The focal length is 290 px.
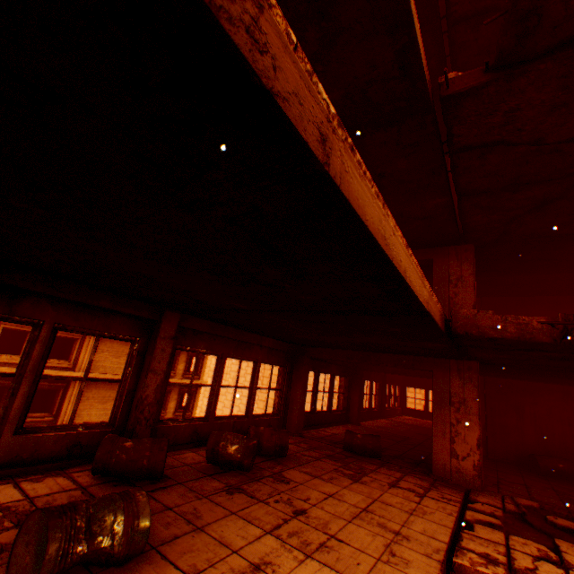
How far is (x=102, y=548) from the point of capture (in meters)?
2.35

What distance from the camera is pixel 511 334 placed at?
370 centimetres

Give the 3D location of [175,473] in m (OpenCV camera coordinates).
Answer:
(-1.79, 2.98, 4.59)

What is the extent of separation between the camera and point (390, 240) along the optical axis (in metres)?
2.01

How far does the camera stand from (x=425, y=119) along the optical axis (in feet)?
14.0

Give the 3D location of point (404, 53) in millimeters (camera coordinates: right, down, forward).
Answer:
(1421, -2816, 3459)

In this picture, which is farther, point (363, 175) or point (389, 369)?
point (389, 369)

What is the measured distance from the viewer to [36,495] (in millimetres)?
3375

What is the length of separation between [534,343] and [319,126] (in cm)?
436

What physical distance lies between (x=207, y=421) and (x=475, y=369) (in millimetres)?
6297

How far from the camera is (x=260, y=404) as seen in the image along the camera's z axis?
167 feet

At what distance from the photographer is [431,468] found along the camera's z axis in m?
6.53

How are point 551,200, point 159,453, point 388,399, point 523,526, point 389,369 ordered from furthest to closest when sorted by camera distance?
point 388,399 → point 389,369 → point 551,200 → point 523,526 → point 159,453

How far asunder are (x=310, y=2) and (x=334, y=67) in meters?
0.75

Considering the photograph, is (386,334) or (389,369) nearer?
(386,334)

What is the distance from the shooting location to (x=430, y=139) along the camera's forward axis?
181 inches

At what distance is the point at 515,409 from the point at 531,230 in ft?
21.8

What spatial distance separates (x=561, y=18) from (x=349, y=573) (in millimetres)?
6042

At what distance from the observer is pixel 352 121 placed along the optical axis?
14.7 ft

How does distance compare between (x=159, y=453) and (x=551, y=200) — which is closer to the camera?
(x=159, y=453)

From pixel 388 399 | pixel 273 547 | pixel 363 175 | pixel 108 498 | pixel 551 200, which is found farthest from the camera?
pixel 388 399

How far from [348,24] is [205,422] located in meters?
7.33

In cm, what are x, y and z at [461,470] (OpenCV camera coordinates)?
(379, 399, 624)
